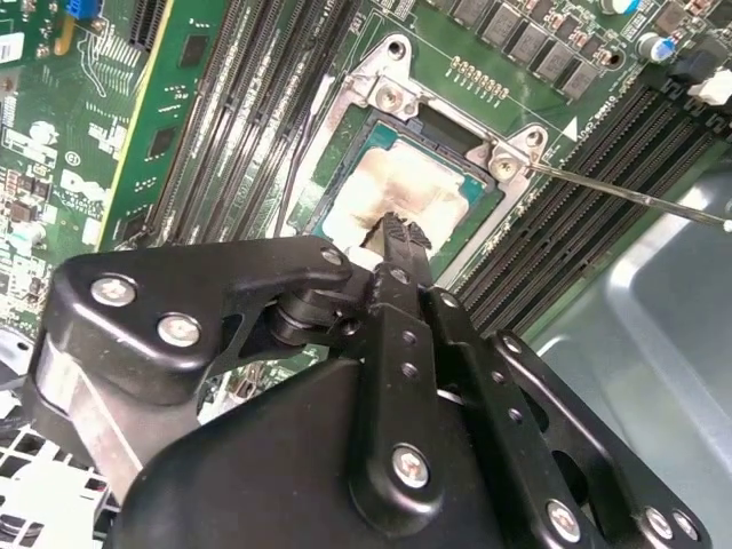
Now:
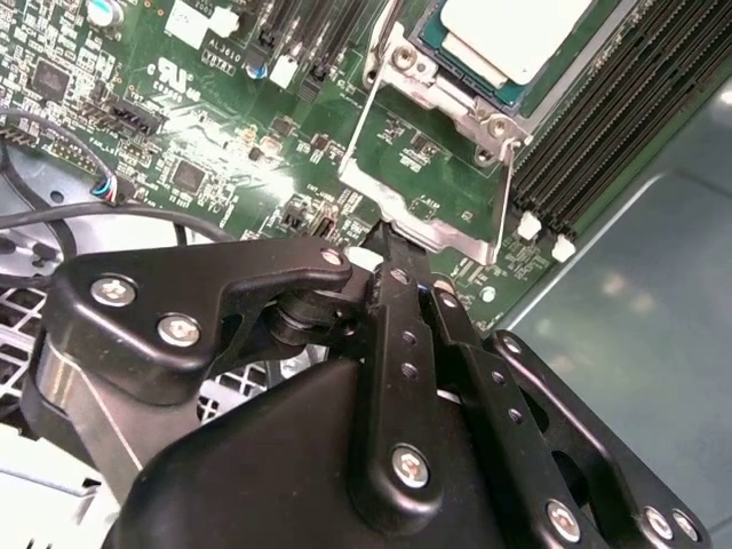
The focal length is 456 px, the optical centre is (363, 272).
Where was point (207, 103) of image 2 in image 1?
hidden
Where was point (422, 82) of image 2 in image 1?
hidden
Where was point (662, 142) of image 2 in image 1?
[564, 305]
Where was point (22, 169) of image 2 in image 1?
out of view
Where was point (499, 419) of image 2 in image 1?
on the gripper
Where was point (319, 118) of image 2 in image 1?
hidden
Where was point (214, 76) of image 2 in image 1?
hidden
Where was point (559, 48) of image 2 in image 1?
[446, 242]
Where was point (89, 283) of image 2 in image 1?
on the gripper
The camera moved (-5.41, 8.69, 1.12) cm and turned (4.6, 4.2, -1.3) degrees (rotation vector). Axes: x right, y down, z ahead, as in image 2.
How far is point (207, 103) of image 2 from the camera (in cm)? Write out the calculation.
In image 1: hidden, so can't triangulate
Depth by eye ≈ 17.6 cm
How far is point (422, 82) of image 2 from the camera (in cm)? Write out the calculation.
In image 1: hidden, so can't triangulate
Depth by eye ≈ 17.0 cm
